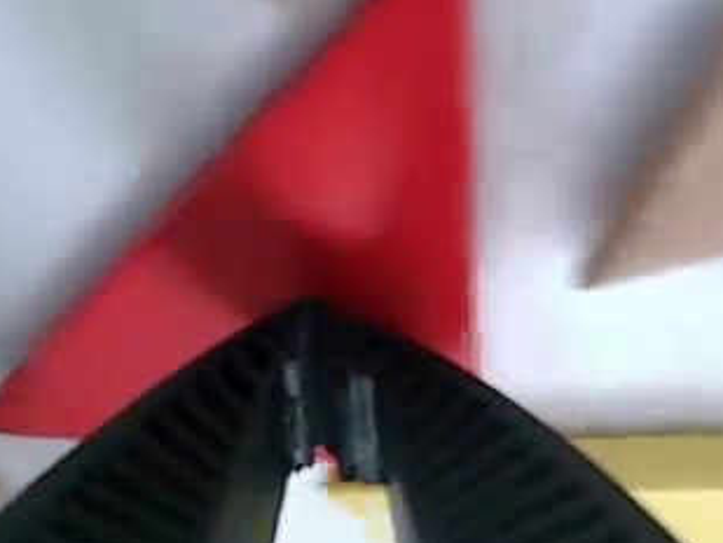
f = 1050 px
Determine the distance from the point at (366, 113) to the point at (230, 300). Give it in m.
0.033 meters
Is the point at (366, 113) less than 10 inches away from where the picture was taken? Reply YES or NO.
YES
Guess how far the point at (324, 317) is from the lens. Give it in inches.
4.8 inches
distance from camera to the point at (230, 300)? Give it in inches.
5.1 inches
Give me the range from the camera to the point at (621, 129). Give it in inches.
4.1 inches
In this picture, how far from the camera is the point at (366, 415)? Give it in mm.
117 millimeters
